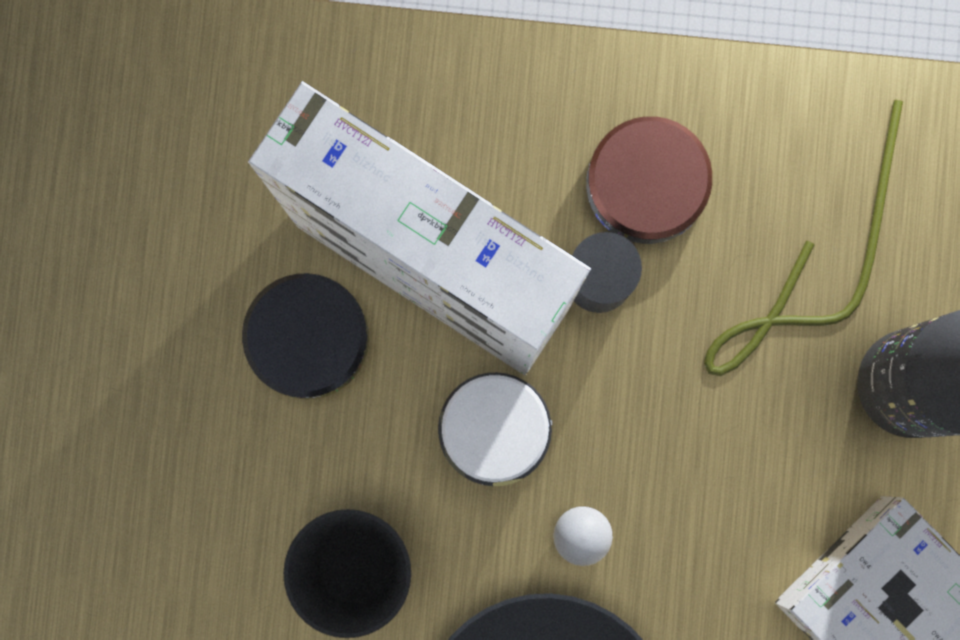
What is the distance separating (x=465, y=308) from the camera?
41.38 inches

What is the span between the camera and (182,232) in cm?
130.3

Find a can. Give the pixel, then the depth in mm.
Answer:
(305, 336), 1262 mm

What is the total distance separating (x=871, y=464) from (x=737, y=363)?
4.58 inches

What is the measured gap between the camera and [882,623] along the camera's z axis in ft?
3.983

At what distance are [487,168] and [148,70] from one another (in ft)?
0.815

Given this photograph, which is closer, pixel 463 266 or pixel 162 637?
pixel 463 266

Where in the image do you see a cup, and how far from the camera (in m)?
(347, 573), 1.280 m

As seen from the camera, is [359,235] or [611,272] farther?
[611,272]

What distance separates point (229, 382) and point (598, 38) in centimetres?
35.4

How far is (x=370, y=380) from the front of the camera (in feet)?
4.249

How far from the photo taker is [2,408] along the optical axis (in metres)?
1.294

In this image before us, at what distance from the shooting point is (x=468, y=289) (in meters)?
1.019

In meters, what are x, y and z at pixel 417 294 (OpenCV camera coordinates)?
(-0.040, -0.016, 1.191)

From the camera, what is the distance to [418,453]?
4.235 feet

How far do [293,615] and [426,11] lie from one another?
1.416 ft

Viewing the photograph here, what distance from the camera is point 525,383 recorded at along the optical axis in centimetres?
118.6

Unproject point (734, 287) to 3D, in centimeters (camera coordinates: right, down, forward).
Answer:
(17.7, -2.3, 130.0)

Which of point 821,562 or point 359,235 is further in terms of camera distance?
point 821,562
